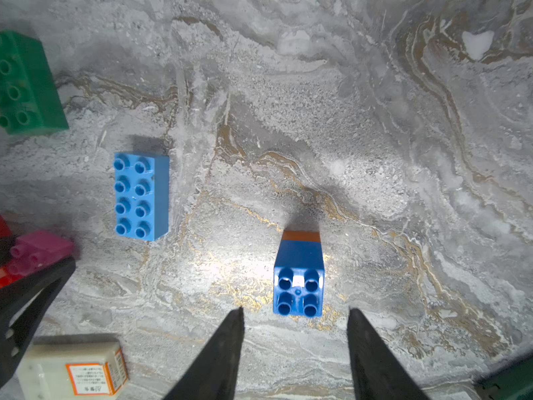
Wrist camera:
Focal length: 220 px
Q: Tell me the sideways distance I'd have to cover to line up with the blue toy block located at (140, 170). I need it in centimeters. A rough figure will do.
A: Left 12cm
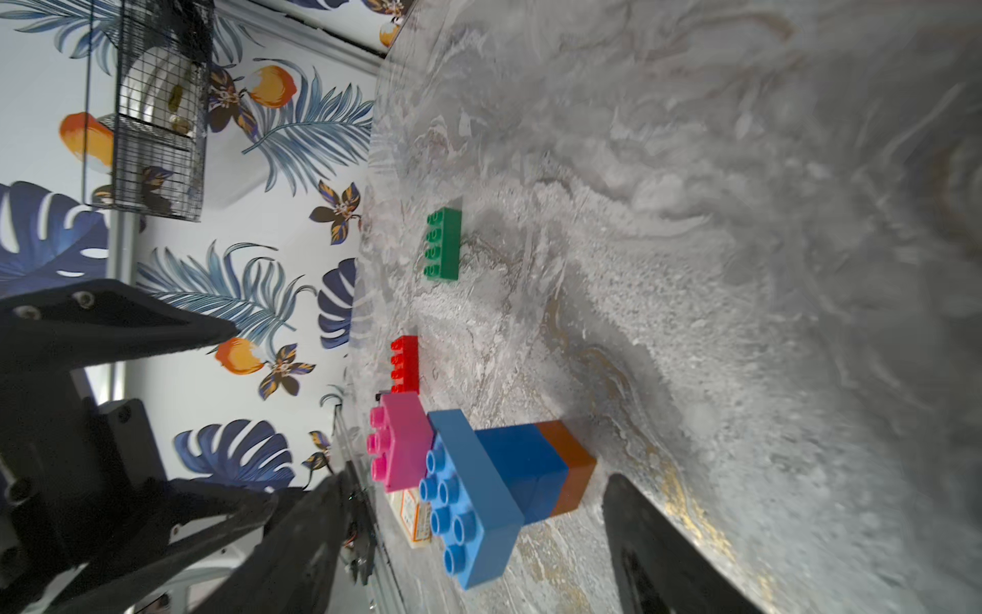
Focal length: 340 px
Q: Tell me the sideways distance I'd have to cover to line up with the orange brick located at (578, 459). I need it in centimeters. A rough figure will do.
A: Right 5cm
